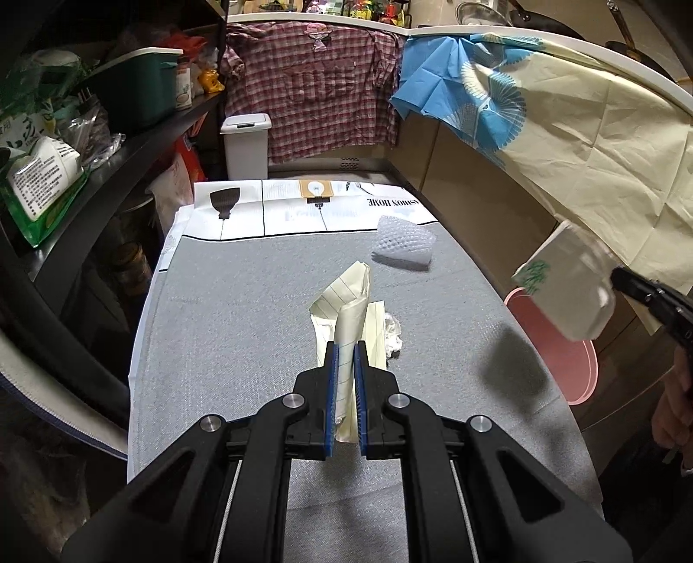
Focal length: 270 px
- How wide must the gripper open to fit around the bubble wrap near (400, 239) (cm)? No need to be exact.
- About 8cm.
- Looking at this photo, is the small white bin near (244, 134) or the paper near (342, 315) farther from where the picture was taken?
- The small white bin.
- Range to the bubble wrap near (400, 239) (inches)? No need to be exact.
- About 14in.
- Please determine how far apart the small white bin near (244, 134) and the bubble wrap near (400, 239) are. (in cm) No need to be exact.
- About 80cm.
